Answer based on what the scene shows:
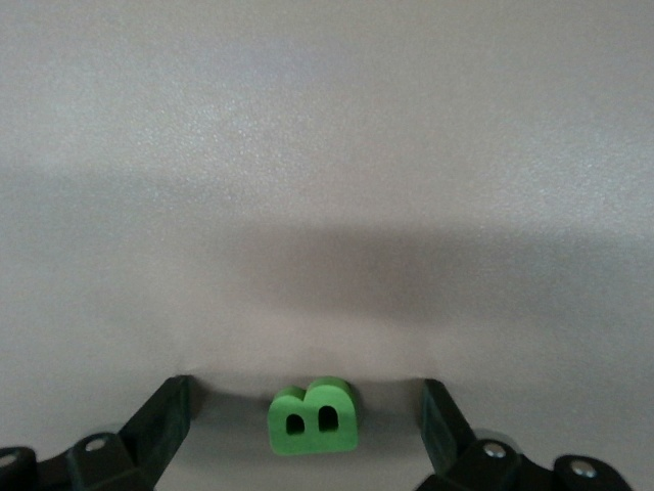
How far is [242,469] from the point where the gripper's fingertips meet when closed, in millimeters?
34

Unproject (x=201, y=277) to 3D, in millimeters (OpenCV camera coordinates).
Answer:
(-46, 10, 141)

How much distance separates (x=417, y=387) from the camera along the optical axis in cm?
14.3

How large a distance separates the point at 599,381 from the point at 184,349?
0.493ft

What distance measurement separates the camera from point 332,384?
0.455 ft

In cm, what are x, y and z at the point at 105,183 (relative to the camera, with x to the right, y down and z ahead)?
(-7.8, -2.3, 13.7)

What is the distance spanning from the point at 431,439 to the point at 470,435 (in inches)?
0.86

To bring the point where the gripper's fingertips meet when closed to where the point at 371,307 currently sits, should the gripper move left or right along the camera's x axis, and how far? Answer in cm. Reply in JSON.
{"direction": "right", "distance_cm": 2.5}

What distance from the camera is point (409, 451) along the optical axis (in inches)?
5.76

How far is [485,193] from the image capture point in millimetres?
134

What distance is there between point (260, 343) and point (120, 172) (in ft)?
0.254

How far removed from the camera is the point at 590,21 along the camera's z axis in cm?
12.7

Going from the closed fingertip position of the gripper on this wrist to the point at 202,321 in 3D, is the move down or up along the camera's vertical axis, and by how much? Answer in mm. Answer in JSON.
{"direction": "up", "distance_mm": 36}

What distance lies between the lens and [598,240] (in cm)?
13.5

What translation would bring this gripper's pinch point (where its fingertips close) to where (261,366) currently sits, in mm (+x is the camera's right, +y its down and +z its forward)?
(-15, -20, -20)

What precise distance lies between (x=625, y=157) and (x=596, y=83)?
2.6 centimetres

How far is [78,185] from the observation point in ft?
0.452

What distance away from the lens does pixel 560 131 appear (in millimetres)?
131

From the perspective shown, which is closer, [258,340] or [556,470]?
[556,470]

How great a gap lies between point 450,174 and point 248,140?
69mm

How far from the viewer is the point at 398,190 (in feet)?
0.443

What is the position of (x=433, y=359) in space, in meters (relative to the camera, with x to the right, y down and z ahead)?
(0.037, 0.039, 0.142)

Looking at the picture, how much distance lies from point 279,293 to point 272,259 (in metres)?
0.012

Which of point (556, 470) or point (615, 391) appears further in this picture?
point (615, 391)

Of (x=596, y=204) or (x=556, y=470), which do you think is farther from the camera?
(x=596, y=204)
